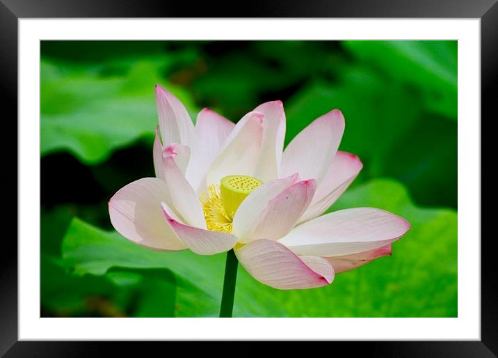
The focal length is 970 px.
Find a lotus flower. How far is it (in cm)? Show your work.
Location: (253, 196)
Opposite edges: (122, 188), (405, 232)
Size in the image = √((405 − 122)² + (232 − 188)²) = 286 px
Physical size ≈ 19.5 cm
Depth = focal length × physical size ÷ size in the image = 970 × 19.5 ÷ 286 = 66.1 cm
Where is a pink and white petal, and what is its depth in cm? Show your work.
Location: (346, 232)
Opposite edges: (279, 241), (409, 224)
Size in the image = √((409 − 279)² + (241 − 224)²) = 131 px
Physical size ≈ 8.9 cm
Depth = focal length × physical size ÷ size in the image = 970 × 8.9 ÷ 131 = 65.9 cm
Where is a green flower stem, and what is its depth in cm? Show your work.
Location: (229, 284)
Opposite edges: (225, 316), (232, 248)
Size in the image = √((232 − 225)² + (316 − 248)²) = 68 px
Physical size ≈ 4.7 cm
Depth = focal length × physical size ÷ size in the image = 970 × 4.7 ÷ 68 = 67.0 cm
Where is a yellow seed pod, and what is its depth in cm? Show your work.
Location: (236, 191)
Opposite edges: (223, 207), (251, 176)
Size in the image = √((251 − 223)² + (207 − 176)²) = 42 px
Physical size ≈ 2.9 cm
Depth = focal length × physical size ÷ size in the image = 970 × 2.9 ÷ 42 = 67.0 cm
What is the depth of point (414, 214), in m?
0.93
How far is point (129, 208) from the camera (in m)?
0.65
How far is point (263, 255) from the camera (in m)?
0.63
